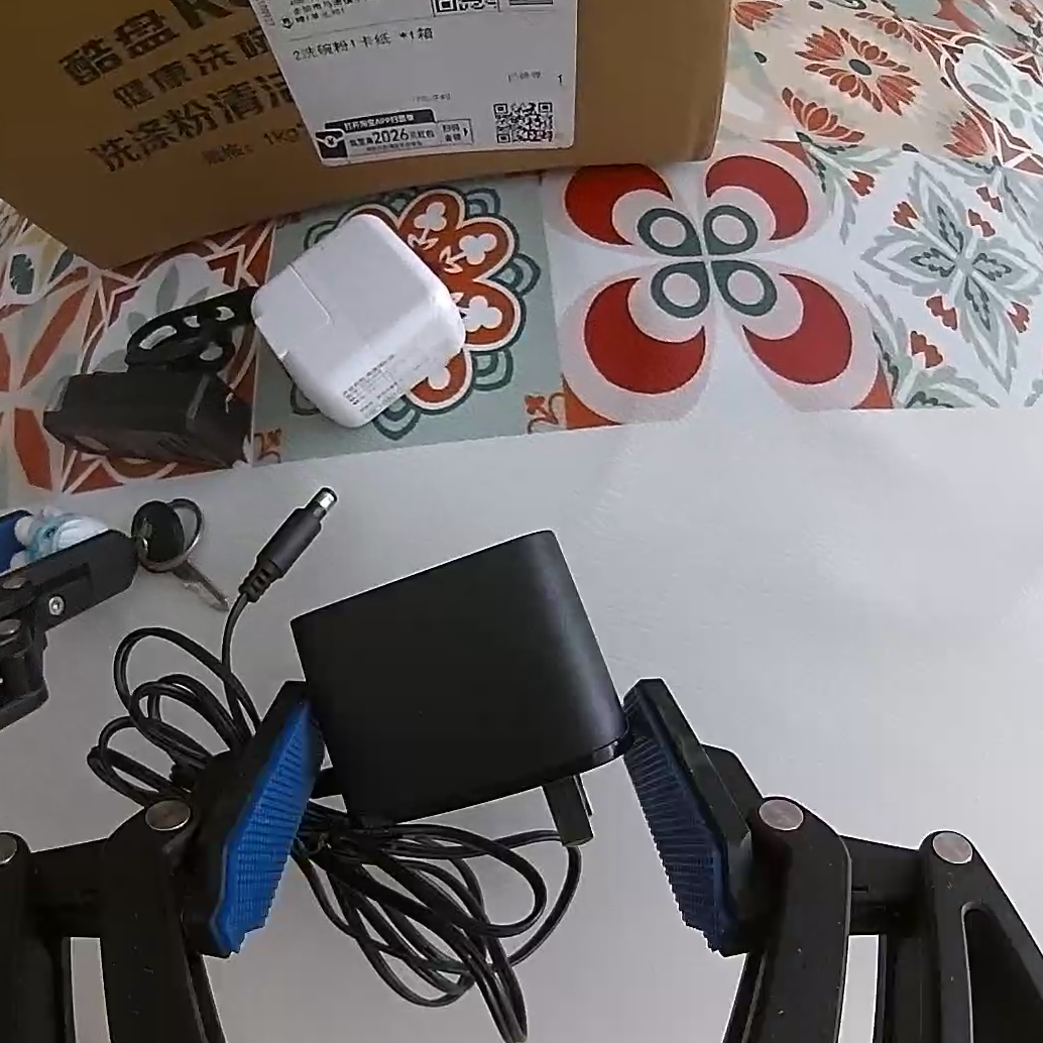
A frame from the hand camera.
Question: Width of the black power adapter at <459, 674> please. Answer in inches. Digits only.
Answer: 2.0

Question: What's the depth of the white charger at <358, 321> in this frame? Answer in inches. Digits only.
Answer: 5.7

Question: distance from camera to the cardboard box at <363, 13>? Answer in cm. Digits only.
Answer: 10.6

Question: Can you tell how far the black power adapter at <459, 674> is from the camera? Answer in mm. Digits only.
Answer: 101

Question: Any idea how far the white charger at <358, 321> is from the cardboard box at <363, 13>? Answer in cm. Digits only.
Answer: 8.0

